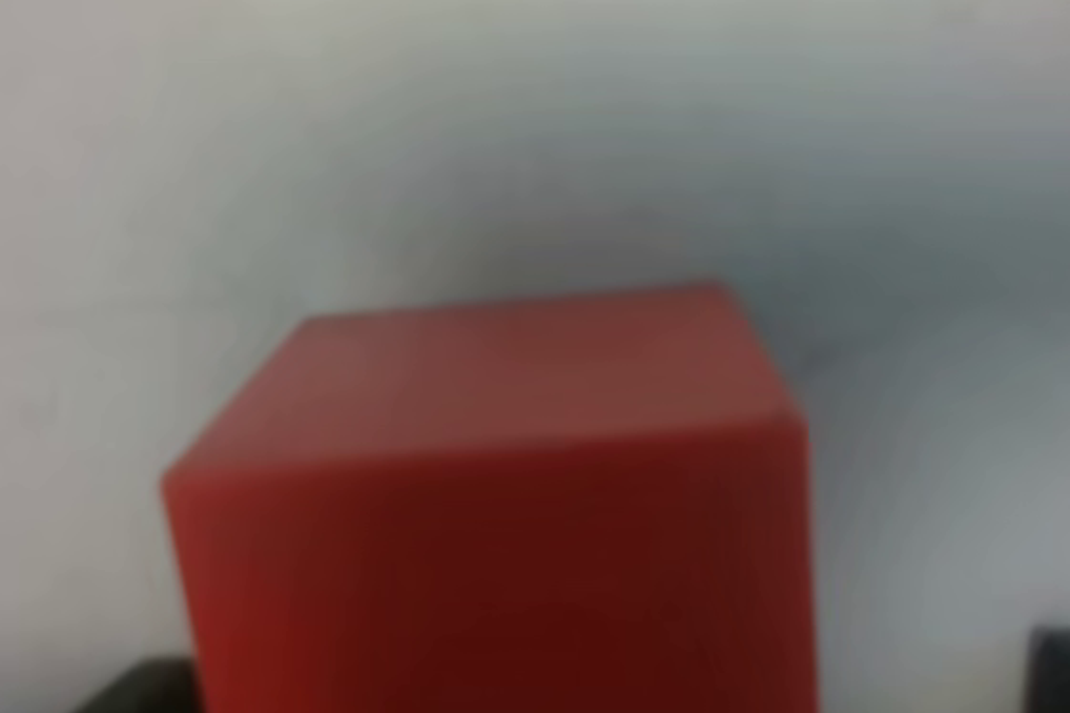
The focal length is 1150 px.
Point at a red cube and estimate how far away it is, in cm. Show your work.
Position in the image: (510, 586)
Endpoints: (188, 600), (811, 575)
Span in the image = √((811 − 188)² + (600 − 575)²) = 624 px
Actual span ≈ 4.0 cm
Depth = focal length × actual span / span in the image = 1150 × 4.0 / 624 = 7.4 cm
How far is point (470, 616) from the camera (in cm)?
7.5
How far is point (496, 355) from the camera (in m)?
0.090
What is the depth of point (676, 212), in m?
0.106
